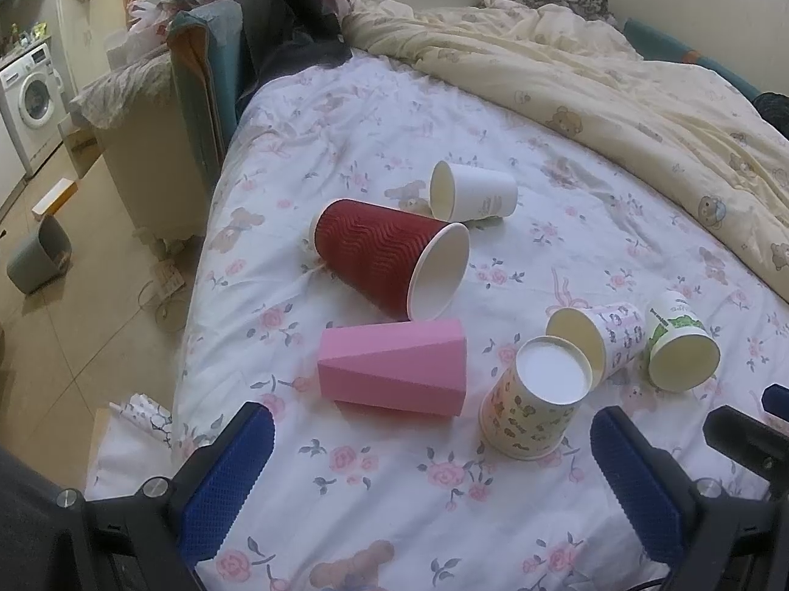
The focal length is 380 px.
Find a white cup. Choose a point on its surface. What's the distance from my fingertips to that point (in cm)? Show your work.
Where the fingertips would meet: pixel (430, 398), depth ≈ 13.1 cm
White cup: pixel (475, 197), depth ≈ 37.2 cm
Forward = object depth − fingertip depth = 37.2 − 13.1 = 24.1 cm
Right of the fingertips ≈ 4.5 cm
Down from the fingertips ≈ -14.0 cm
Distance = √(forward² + right² + down²) = √(24.1² + 4.5² + (-14.0)²) = 28.2 cm
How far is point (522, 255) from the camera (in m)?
0.39
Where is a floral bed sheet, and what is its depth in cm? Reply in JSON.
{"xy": [405, 494], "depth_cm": 21.9}
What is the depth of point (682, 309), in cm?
29.5
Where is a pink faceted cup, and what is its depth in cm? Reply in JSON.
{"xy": [396, 366], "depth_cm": 23.1}
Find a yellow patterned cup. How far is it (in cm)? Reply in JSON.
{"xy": [530, 406], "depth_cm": 21.6}
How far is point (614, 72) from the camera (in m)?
0.77
